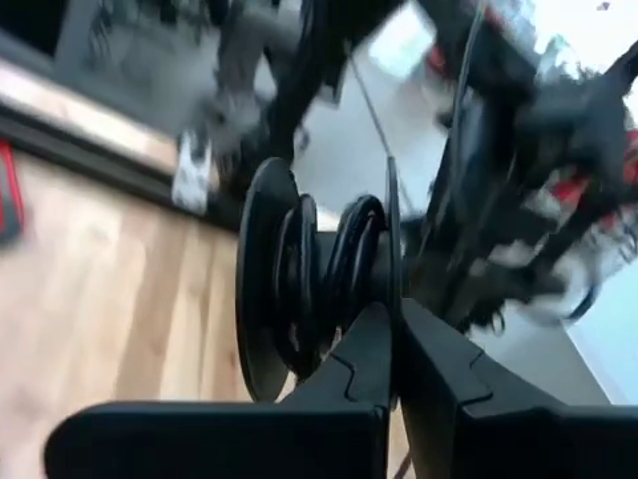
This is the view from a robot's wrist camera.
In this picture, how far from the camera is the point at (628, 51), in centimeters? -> 56.6 cm, roughly.
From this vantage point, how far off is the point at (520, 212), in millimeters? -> Roughly 279 mm.
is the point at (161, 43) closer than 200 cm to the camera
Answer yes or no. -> No.
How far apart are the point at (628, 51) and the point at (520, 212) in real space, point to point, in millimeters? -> Best guess: 478 mm.
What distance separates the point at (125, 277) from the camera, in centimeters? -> It's roughly 53.0 cm from the lens.
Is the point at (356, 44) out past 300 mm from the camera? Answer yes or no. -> Yes.
